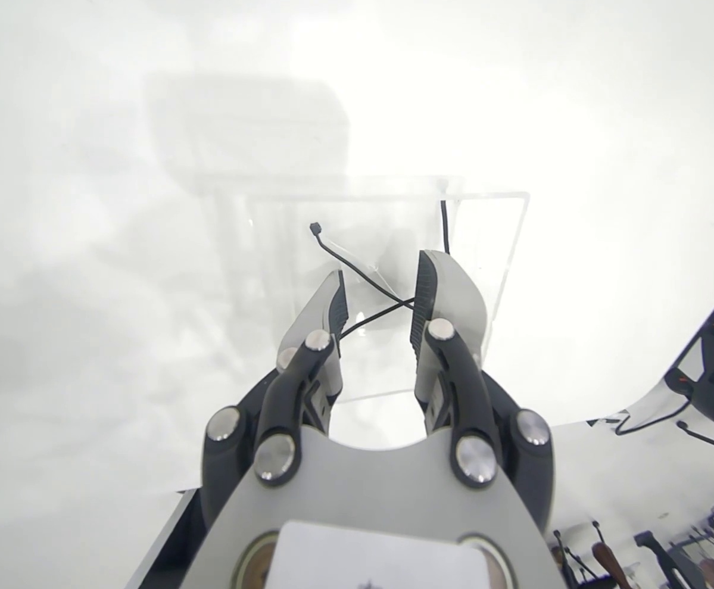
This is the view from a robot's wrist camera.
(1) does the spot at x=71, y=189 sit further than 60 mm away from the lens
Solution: yes
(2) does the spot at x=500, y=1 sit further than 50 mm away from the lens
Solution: yes
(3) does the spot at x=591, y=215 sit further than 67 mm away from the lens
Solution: yes
